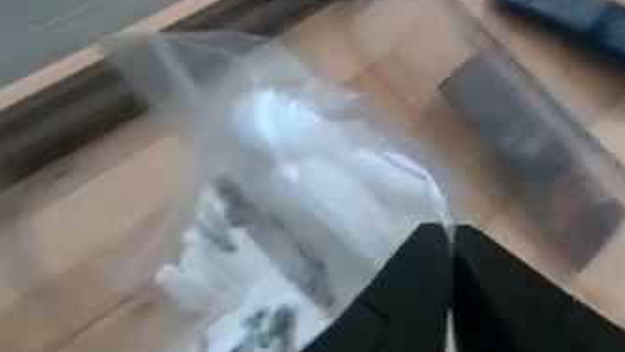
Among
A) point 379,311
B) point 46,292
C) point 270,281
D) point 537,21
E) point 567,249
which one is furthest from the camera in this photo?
point 537,21

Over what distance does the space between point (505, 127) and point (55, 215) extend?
0.185 metres

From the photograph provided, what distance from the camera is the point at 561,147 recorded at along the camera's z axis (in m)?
0.261

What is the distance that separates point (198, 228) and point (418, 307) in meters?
0.162

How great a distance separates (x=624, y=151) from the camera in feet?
0.944

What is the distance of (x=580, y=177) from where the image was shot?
263mm

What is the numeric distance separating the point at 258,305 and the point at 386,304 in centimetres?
13.7

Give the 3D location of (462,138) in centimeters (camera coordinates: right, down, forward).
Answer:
(7.0, -1.7, 27.6)

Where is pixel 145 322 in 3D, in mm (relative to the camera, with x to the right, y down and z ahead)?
(-60, 54, 236)

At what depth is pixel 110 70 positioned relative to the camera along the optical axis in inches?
9.98

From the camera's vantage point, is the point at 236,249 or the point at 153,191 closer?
the point at 236,249

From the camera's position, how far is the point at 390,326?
0.068 m

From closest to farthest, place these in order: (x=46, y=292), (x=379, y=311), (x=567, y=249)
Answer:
(x=379, y=311), (x=46, y=292), (x=567, y=249)

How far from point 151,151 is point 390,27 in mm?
130

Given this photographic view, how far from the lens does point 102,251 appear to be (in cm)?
24.3

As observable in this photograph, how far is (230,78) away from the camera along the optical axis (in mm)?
260

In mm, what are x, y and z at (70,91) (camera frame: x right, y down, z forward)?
(-93, -33, 249)

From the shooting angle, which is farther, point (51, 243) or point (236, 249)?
point (51, 243)

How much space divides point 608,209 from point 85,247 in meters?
0.222

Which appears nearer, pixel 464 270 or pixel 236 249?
pixel 464 270

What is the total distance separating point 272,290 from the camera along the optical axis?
209 millimetres

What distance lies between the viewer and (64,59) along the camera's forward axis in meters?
0.246

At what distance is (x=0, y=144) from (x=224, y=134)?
0.266 ft
